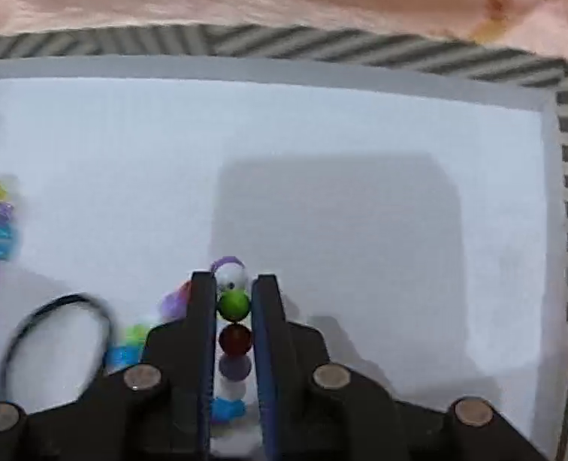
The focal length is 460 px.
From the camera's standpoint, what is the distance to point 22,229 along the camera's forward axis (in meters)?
0.19

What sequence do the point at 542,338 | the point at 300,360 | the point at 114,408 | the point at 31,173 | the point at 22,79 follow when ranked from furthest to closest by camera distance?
the point at 22,79 > the point at 31,173 > the point at 542,338 > the point at 300,360 > the point at 114,408

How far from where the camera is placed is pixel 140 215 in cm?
18.5

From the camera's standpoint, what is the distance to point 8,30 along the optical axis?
23.8 cm

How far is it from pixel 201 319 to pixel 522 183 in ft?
0.45

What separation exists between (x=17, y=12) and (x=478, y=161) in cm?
27.8

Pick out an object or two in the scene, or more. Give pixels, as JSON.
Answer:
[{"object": "multicolour round-bead bracelet", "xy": [234, 305]}]

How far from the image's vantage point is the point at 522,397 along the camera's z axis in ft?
0.47

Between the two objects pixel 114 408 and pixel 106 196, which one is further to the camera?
pixel 106 196

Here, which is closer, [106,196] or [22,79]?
[106,196]

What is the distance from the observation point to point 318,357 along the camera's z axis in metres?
0.09

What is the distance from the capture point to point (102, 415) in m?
0.07

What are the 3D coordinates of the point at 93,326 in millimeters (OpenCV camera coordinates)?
(-75, 41, 171)

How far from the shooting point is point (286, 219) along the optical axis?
0.18m

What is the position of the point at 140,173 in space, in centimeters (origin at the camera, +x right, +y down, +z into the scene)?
(-6.2, -2.4, 19.1)

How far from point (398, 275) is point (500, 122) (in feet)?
0.26

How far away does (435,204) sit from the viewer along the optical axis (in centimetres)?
17.0

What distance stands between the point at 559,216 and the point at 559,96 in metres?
0.05
